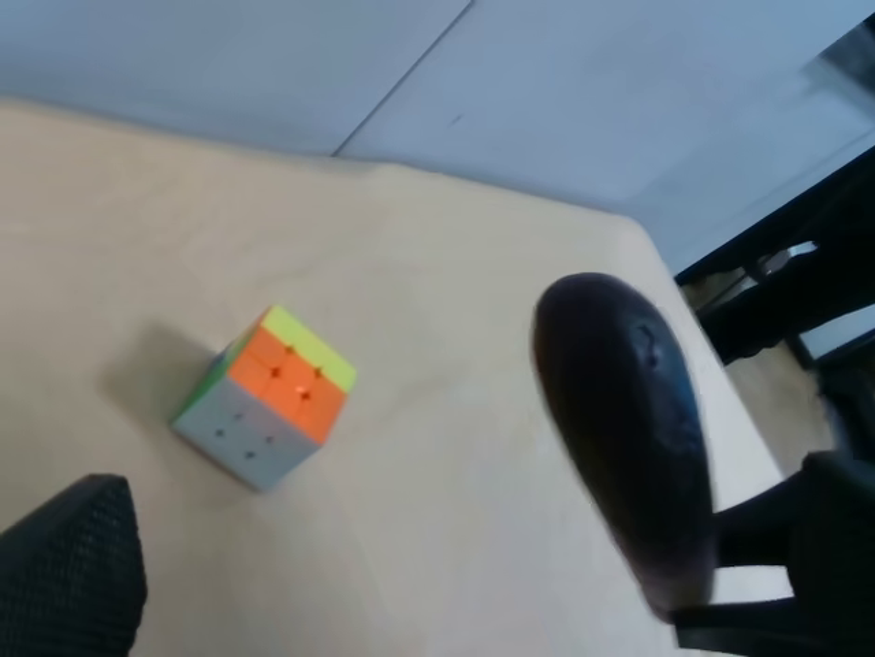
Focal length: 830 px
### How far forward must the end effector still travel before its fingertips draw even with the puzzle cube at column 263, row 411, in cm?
23.0 cm.

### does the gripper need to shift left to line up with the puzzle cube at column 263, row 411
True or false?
True.

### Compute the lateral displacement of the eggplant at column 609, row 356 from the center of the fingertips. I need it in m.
Right 0.043 m.

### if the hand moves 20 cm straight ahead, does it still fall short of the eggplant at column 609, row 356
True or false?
False.

